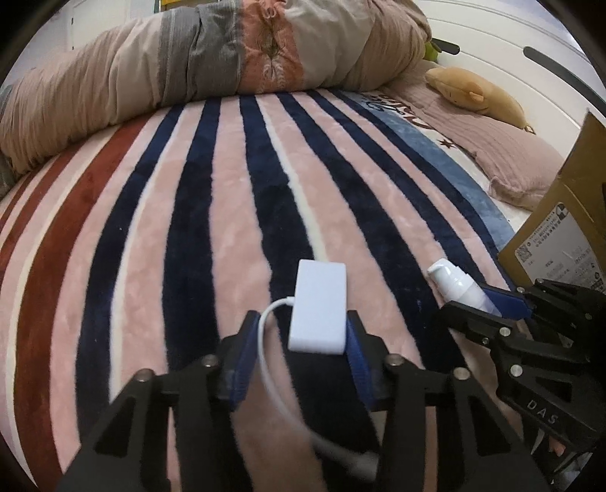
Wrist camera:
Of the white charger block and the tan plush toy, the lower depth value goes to the white charger block.
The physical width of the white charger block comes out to 2.7 cm.
